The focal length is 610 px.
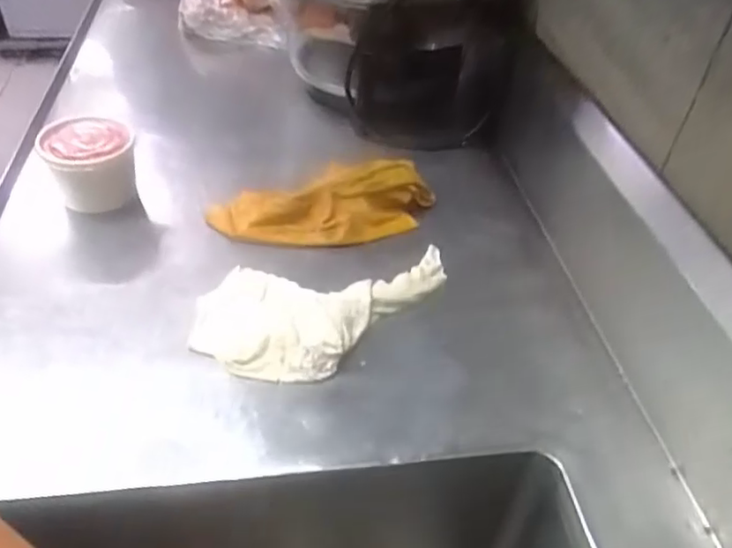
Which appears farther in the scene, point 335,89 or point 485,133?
point 335,89

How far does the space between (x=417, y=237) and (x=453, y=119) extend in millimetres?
329

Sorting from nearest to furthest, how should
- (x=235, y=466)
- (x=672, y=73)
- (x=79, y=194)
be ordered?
(x=235, y=466) → (x=672, y=73) → (x=79, y=194)

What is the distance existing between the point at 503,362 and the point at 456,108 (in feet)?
1.692

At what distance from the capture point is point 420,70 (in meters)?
0.933

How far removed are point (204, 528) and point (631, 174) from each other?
66.9cm

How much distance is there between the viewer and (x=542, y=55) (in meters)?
0.751

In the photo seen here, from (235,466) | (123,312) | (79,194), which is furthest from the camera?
(79,194)

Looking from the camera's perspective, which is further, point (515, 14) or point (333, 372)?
point (515, 14)

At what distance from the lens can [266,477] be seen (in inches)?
20.52

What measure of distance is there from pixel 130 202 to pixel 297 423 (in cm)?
36.4

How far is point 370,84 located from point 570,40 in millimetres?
318

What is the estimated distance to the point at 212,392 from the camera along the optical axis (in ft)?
1.871

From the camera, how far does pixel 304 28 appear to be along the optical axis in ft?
2.969

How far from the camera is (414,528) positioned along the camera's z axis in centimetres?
64.9

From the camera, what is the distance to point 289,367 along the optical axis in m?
0.583

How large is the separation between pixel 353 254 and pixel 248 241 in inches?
4.92

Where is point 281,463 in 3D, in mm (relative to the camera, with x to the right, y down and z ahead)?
(-72, 164, 528)

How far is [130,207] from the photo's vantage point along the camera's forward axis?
0.744 metres

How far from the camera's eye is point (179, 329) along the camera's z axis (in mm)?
633

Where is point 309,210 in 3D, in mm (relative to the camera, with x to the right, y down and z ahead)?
(-67, -77, 737)

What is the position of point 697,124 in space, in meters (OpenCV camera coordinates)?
(0.299, -0.135, 0.554)

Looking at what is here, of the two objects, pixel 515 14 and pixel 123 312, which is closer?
pixel 123 312
